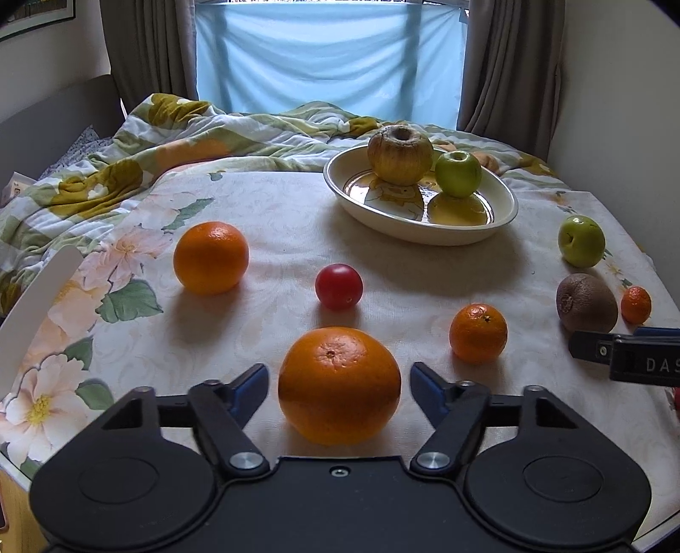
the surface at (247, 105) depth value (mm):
1352
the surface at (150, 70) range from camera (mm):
987
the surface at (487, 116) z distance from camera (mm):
1158
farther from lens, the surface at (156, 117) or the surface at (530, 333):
surface at (156, 117)
